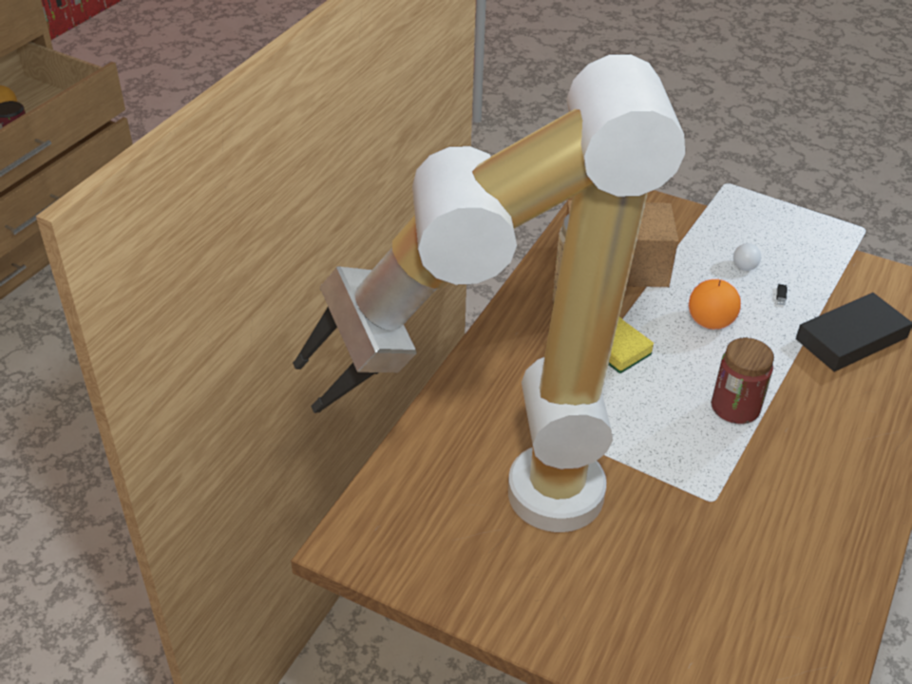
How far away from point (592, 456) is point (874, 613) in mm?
372

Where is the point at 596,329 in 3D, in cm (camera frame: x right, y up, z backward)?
(14.7, 1.3, -116.6)

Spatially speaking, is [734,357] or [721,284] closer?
[734,357]

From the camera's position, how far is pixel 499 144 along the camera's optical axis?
3.395 metres

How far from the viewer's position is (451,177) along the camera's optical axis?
3.426 feet

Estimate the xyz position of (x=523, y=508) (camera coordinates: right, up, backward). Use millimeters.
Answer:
(83, -203, -1355)

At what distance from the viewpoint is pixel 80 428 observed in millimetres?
2513

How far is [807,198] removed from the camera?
10.563ft

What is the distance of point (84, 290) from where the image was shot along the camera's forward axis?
1189 mm

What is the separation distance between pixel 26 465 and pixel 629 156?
185.2cm

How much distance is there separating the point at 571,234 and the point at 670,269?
0.607 meters

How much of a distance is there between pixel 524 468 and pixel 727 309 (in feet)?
1.367

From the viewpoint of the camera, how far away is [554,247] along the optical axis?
5.818 feet

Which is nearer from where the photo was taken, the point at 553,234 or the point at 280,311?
the point at 280,311

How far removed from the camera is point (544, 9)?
405.8 cm

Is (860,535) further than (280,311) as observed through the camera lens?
No

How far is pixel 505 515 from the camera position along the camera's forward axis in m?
1.379

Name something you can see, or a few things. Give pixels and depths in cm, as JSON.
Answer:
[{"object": "plug", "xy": [781, 294], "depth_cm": 168.6}, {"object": "ball", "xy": [747, 256], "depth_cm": 170.9}]
